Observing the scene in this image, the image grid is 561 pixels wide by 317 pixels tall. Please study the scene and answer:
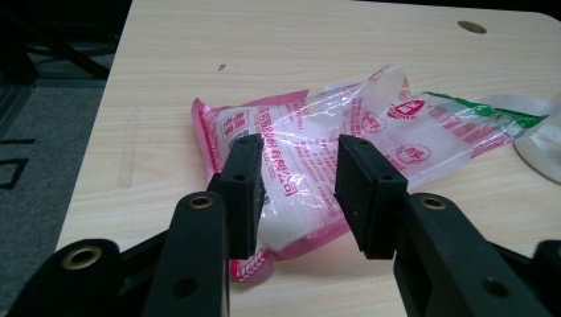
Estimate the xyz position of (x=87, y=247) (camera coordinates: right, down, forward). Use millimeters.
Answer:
(-41, 19, 61)

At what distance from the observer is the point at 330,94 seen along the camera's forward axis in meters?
0.20

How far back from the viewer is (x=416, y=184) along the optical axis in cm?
16.8

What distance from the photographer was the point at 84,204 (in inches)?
7.58

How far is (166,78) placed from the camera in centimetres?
29.1

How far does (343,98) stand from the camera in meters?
0.20

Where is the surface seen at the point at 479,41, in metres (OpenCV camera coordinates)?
(0.324, -0.191, 0.463)

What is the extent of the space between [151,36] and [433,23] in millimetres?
450

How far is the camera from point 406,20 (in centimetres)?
47.8

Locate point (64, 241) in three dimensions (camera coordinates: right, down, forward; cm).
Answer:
(-13.4, 5.1, 17.6)

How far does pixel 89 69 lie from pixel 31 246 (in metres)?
0.74

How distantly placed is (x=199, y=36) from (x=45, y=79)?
1.21 meters

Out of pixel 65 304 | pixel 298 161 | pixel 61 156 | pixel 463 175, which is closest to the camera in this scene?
pixel 65 304

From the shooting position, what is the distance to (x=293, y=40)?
379 mm

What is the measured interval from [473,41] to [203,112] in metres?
0.46

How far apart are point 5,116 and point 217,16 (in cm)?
110.6

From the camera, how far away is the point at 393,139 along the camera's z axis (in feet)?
0.65

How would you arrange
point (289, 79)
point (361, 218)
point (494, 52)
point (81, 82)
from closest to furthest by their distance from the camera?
point (361, 218) → point (289, 79) → point (494, 52) → point (81, 82)

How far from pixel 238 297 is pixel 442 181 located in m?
0.20

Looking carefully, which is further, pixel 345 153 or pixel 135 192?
pixel 135 192

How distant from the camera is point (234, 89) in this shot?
294mm

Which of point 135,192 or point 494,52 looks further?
point 494,52
